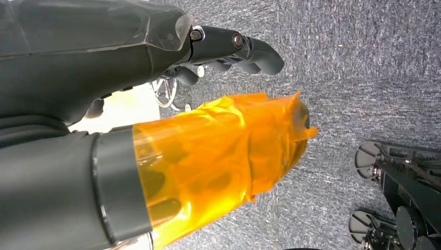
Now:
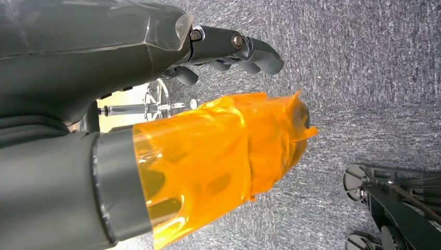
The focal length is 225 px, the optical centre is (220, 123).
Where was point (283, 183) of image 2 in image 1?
hidden
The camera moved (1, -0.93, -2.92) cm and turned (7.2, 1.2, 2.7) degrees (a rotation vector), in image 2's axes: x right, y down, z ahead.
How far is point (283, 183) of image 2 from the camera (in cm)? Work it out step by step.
Same point in image 1: hidden, so can't triangulate
Estimated depth ≈ 71.6 cm
